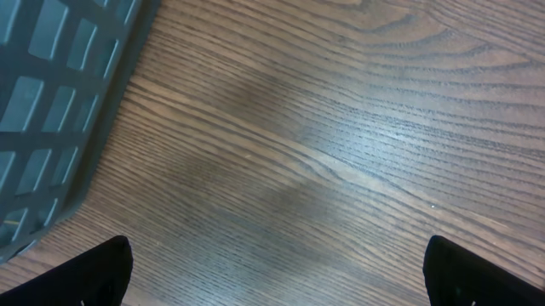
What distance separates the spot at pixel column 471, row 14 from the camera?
20.5cm.
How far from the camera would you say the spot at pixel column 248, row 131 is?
21.7cm.
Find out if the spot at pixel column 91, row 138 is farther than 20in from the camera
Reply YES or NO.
NO.
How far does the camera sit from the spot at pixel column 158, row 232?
22.3cm.
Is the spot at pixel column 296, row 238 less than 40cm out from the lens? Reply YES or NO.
YES.
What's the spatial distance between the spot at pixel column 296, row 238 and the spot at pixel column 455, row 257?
14.8cm.
